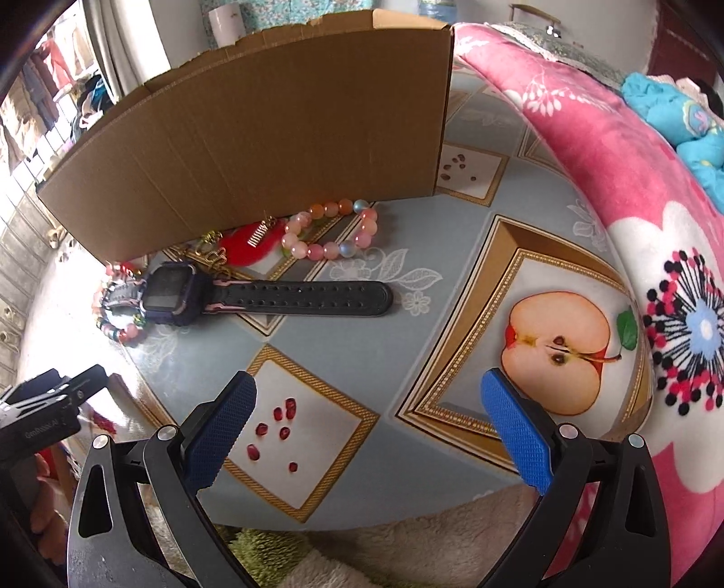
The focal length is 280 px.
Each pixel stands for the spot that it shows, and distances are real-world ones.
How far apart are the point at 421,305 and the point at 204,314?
0.14 metres

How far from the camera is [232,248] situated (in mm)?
184

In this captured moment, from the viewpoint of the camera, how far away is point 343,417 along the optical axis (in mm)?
129

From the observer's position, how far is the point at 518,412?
3.14 inches

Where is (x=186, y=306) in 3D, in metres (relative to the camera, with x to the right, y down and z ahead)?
(-0.116, 0.005, 0.149)

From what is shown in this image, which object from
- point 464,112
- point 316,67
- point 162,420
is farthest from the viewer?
point 464,112

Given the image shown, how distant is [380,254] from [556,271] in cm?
11.4

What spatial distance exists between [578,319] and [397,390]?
114mm

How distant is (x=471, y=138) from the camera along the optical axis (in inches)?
8.70

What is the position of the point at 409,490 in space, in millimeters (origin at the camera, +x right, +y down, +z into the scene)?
(19, 92, 109)

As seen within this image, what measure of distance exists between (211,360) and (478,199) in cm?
21.0

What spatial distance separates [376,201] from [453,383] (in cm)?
13.2

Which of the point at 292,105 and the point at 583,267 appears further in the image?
the point at 583,267

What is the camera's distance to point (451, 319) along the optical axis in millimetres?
147

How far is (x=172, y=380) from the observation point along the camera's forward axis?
0.14m

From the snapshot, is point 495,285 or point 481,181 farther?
point 481,181

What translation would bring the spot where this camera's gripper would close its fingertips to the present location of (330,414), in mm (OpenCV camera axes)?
(-21, 21, 0)

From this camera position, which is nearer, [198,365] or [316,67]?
[316,67]

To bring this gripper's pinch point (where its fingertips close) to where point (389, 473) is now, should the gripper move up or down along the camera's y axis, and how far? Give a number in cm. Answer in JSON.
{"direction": "down", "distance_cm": 4.7}

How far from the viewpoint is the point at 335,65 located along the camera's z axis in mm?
98

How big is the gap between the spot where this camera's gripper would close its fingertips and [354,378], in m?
0.01

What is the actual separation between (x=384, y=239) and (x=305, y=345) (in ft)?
0.27

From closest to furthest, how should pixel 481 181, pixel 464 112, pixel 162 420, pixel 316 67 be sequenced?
pixel 316 67, pixel 162 420, pixel 481 181, pixel 464 112

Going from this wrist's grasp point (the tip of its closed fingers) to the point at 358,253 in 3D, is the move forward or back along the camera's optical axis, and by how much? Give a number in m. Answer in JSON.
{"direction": "forward", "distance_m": 0.042}

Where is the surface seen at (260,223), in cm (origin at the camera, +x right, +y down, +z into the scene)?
(-8.1, -5.6, 19.1)

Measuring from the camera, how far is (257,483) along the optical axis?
4.48 inches

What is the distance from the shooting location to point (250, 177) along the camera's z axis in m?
0.15
